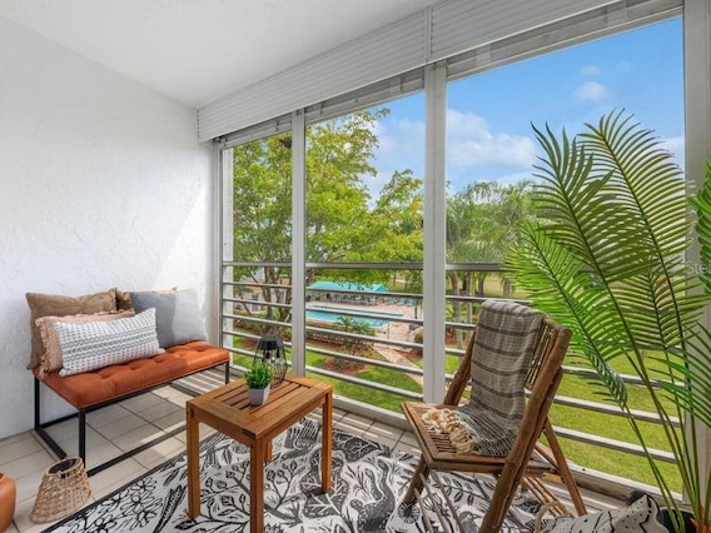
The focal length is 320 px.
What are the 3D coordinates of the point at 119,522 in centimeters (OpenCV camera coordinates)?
(-105, 114, 144)

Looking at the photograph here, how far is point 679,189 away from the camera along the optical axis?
987 mm

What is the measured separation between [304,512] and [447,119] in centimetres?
230

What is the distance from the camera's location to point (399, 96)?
7.28 feet

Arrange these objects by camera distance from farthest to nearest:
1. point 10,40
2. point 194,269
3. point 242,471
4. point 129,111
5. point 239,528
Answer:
1. point 194,269
2. point 129,111
3. point 10,40
4. point 242,471
5. point 239,528

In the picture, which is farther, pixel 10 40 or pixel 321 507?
pixel 10 40

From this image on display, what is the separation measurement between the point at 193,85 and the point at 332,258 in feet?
6.39

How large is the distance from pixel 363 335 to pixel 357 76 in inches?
76.2

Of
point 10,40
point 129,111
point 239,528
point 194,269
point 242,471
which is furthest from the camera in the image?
point 194,269

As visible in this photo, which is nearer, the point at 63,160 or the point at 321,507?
the point at 321,507

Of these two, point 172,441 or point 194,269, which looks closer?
point 172,441

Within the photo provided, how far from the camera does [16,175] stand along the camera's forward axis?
2.16 metres

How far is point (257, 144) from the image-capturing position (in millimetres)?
3234

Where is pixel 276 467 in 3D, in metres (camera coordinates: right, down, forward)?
(-0.44, 1.13, 1.80)

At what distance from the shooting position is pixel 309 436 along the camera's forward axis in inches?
83.7

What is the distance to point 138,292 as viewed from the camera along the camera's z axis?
2.60 meters

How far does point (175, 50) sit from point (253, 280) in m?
1.98

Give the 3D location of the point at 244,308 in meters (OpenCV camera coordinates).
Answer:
(-1.16, 0.44, 3.39)

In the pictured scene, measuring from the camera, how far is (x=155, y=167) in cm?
290

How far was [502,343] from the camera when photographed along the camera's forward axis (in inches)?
54.3

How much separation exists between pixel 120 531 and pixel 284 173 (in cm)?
267

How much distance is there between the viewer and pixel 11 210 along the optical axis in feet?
7.00

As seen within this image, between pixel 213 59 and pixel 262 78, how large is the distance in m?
0.38
